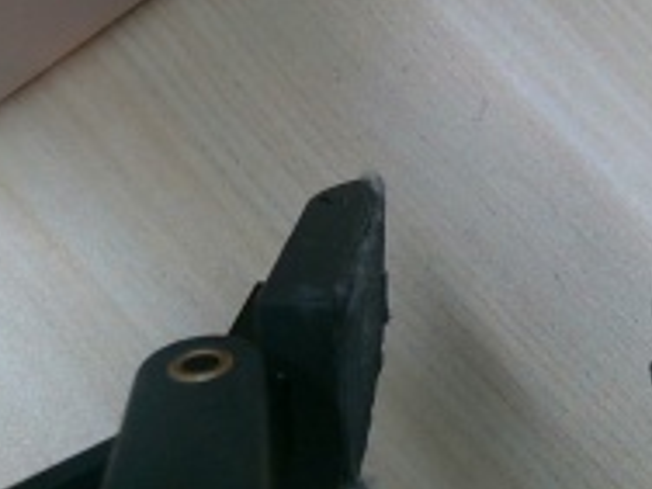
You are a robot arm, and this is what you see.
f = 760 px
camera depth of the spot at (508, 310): 13.6 cm.
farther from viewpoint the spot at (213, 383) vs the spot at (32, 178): The spot at (32, 178).
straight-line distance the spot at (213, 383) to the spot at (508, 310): 7.9 cm.
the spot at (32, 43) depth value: 13.3 cm.
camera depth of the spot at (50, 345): 13.4 cm.
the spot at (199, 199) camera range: 14.0 cm.
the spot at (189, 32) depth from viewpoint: 14.7 cm.
